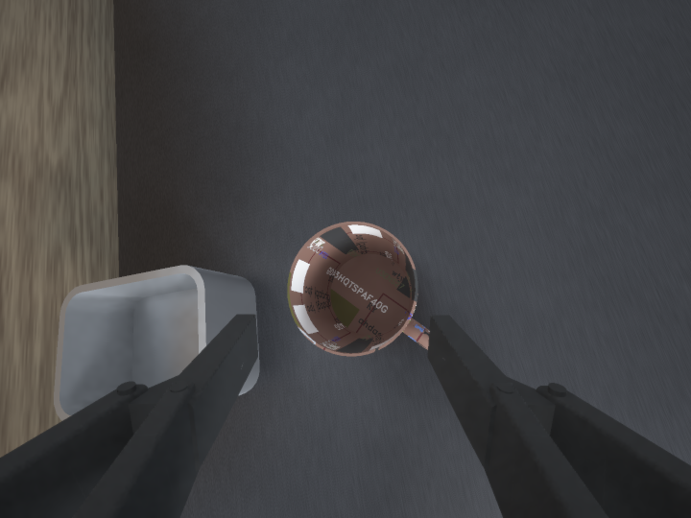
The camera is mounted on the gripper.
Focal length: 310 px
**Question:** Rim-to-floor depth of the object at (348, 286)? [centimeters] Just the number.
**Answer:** 7

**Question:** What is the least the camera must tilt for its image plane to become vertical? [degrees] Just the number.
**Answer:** 71

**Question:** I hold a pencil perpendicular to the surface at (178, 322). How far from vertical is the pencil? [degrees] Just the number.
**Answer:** 0

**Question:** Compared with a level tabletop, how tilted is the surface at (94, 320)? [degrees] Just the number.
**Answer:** 90

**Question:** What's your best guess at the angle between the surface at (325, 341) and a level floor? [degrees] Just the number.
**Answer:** 86

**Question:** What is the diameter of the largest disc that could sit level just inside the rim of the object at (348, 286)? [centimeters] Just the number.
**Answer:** 9

